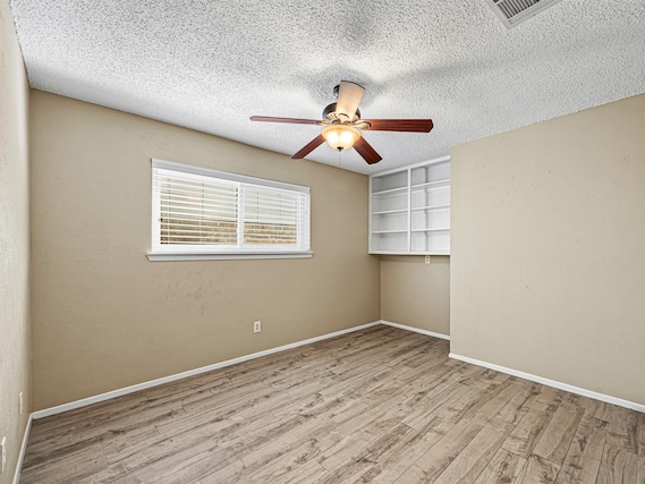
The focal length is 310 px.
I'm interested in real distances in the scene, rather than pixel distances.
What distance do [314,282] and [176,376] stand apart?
1.88 metres

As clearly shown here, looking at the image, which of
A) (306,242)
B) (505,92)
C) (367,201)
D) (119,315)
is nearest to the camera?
(505,92)

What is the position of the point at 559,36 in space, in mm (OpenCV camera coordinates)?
(1312, -1134, 1655)

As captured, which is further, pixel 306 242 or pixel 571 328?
pixel 306 242

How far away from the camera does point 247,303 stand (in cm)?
349

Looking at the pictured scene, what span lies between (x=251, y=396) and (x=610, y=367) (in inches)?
116

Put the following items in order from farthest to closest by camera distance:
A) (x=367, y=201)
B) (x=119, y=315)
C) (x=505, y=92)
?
(x=367, y=201) > (x=119, y=315) > (x=505, y=92)

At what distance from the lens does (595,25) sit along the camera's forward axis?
1.56m

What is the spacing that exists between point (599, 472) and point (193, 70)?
348 centimetres

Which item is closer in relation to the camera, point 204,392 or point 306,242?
point 204,392

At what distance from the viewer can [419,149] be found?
3.63m

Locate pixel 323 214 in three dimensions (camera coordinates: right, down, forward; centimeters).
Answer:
(3, -38, 428)

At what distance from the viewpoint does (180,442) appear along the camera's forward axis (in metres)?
2.06

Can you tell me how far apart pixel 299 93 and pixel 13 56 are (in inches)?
63.1

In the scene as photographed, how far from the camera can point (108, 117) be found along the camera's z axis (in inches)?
105

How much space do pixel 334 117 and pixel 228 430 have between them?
2269 mm

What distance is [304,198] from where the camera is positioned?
4.10m

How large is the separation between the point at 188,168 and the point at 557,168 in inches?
136

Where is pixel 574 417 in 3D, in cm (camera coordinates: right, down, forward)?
(187, 130, 222)

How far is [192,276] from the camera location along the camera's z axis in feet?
10.2

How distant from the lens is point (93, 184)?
2580mm

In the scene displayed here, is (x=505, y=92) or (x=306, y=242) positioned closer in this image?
(x=505, y=92)

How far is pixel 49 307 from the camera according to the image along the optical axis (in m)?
2.39
